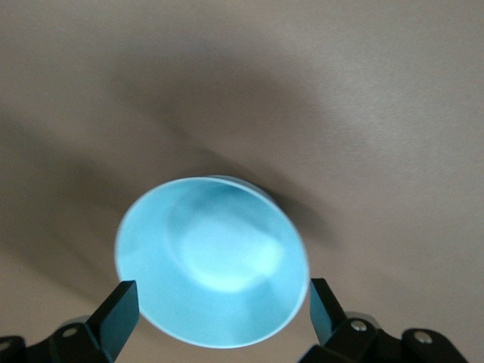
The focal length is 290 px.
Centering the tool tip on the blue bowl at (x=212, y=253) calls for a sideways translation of 0.012 meters to the left.
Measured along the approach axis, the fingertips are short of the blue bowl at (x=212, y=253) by 0.054 meters.
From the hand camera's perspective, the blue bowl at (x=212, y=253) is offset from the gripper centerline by 0.001 meters up.
